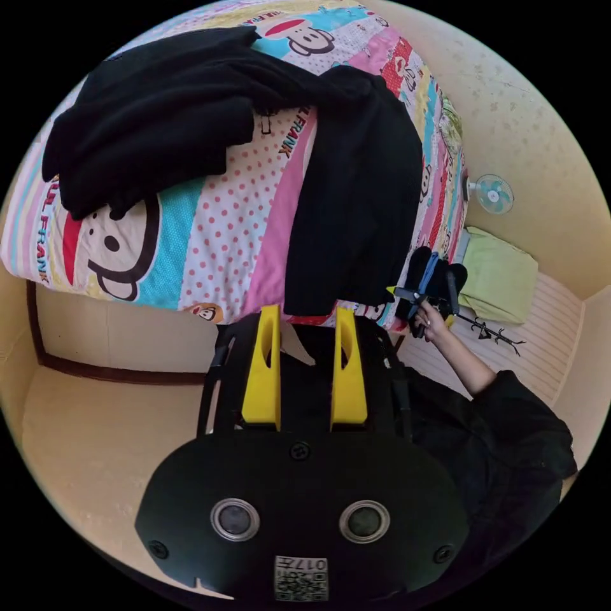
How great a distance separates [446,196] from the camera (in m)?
0.744

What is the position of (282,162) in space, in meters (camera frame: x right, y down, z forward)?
(-0.048, -0.258, 0.247)

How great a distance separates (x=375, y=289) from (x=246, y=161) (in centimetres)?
46.0

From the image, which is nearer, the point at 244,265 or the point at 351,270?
the point at 244,265

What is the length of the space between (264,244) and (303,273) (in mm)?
97

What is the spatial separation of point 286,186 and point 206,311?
266 mm

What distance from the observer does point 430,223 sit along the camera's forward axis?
0.694 meters

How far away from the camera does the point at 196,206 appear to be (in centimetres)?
19.9

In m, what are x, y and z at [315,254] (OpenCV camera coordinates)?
(0.011, -0.113, 0.345)

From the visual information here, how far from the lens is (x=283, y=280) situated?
340 mm

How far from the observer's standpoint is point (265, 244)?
11.45 inches

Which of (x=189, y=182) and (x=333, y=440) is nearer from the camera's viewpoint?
(x=333, y=440)

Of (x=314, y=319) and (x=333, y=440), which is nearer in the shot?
(x=333, y=440)

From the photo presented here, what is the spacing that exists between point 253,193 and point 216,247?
105 mm

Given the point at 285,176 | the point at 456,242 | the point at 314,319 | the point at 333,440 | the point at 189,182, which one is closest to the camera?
the point at 333,440

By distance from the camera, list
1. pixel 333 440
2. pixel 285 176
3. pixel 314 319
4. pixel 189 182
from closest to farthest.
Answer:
pixel 333 440
pixel 189 182
pixel 285 176
pixel 314 319

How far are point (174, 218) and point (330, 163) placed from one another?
293mm

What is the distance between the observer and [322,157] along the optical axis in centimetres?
27.0

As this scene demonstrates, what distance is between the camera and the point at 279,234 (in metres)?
0.300

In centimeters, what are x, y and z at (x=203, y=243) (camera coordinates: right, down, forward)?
(-15.7, -10.0, 22.6)

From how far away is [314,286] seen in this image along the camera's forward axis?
14.57 inches

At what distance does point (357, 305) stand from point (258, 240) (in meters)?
0.342

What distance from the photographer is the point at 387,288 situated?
55.6 centimetres
